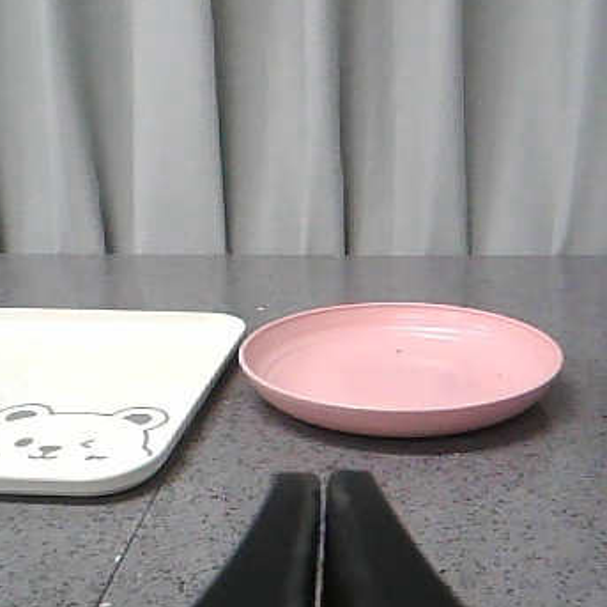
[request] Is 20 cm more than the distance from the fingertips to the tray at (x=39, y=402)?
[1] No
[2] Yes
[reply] 1
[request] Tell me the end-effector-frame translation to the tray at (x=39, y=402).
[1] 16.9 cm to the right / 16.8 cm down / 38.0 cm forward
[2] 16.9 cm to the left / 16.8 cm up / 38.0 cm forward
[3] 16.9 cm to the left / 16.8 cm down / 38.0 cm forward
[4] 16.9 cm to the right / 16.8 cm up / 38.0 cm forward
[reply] 3
